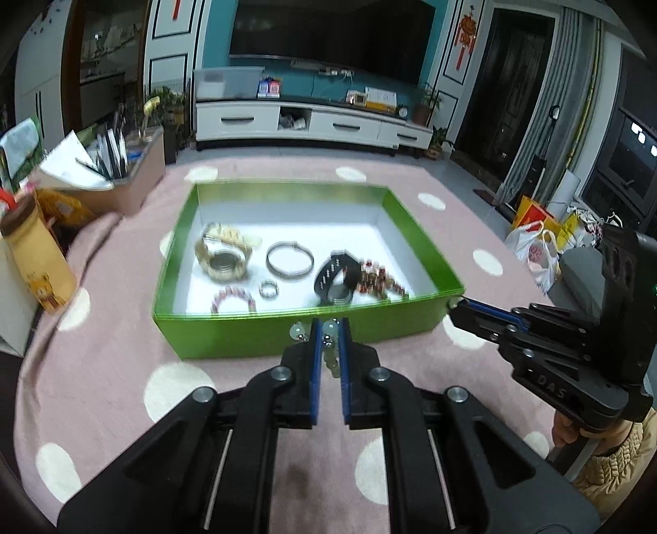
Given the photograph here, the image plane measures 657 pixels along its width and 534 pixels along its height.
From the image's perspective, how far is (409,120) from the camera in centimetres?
201.9

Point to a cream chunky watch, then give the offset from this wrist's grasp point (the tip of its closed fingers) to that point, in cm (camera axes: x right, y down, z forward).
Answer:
(224, 255), offset (-11.9, -4.1, 14.1)

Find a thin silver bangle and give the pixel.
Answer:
(290, 259)

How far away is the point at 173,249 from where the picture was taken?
7.85 inches

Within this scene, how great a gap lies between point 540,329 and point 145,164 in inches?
21.86

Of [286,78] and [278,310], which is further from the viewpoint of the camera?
[286,78]

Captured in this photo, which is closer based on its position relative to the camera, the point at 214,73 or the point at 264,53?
the point at 214,73

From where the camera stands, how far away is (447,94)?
202.4 cm

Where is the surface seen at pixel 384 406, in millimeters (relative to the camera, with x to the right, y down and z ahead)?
(17, 45, 68)

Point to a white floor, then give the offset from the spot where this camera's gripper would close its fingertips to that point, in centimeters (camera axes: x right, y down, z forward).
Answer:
[295, 293], offset (-3.6, 0.2, 14.6)

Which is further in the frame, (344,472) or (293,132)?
(293,132)

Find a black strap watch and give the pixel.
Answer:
(335,279)

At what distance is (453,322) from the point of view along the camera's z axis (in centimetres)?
16.9

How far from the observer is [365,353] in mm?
93

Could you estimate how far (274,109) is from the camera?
4.995 ft

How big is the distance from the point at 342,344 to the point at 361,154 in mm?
2108

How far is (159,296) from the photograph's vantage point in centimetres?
15.9

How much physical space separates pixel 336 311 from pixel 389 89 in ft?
7.926

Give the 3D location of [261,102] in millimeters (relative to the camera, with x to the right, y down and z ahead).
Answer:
(-460, -1087, 1454)

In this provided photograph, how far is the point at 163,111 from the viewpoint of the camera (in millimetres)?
1291

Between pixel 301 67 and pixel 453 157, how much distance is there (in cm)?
204.7
